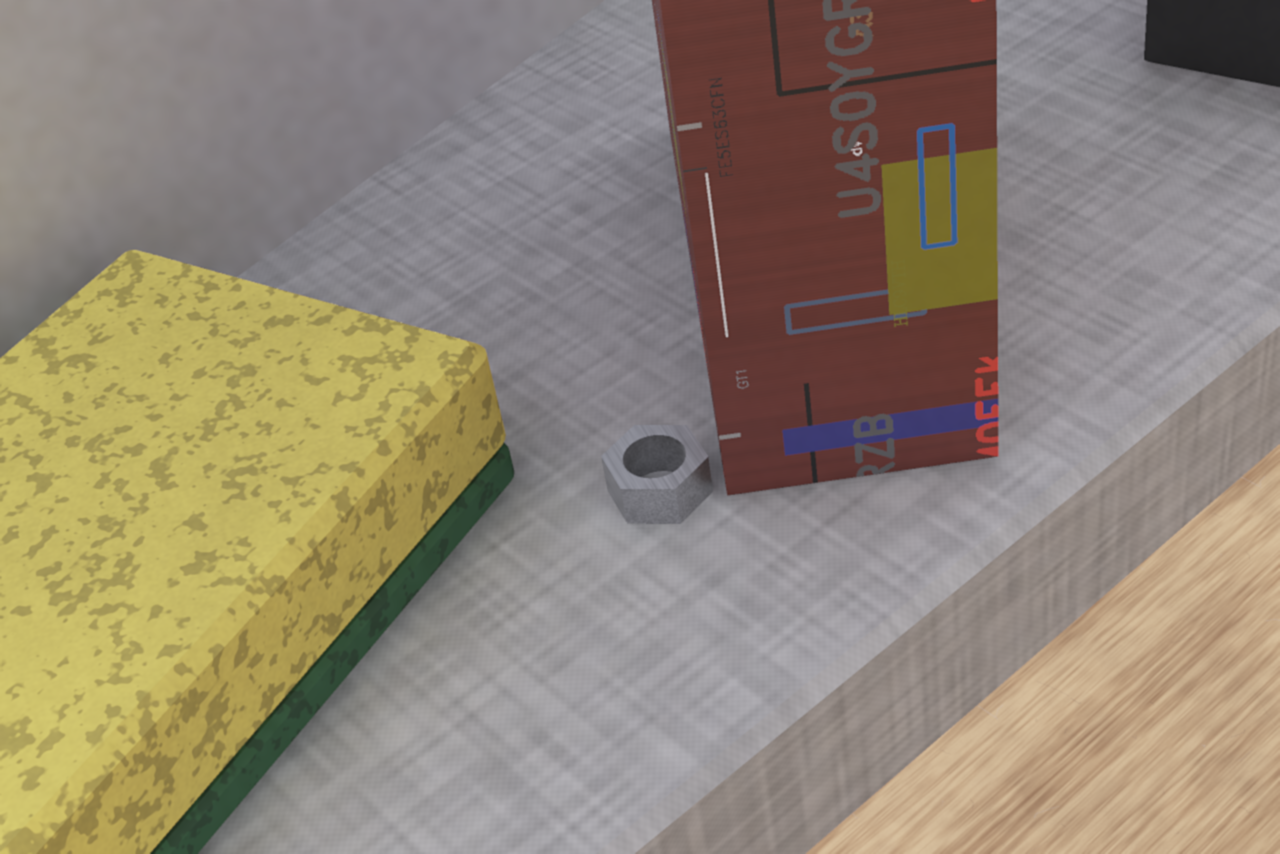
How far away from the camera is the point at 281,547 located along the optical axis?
223mm

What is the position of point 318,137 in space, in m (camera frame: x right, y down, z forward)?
(-0.054, -0.049, 0.315)

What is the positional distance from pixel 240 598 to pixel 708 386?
0.274 ft

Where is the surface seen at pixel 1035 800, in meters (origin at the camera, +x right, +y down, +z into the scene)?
(0.275, 0.260, 1.303)

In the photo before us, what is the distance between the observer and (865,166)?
222 mm

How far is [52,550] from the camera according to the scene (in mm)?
228

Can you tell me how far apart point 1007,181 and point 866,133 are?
0.297 ft

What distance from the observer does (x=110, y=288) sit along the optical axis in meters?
0.269

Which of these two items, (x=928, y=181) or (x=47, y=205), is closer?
(x=928, y=181)

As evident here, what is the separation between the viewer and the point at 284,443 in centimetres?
23.8

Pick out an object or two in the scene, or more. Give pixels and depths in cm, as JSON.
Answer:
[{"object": "nut", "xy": [651, 457], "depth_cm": 25.9}]

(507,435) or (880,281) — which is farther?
(507,435)

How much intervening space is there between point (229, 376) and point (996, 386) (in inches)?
4.00

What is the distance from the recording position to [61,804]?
0.199 meters

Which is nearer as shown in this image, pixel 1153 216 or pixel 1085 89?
pixel 1153 216

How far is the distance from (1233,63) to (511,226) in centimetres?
12.4

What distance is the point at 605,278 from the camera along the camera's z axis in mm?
297

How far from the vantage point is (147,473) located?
0.237 metres
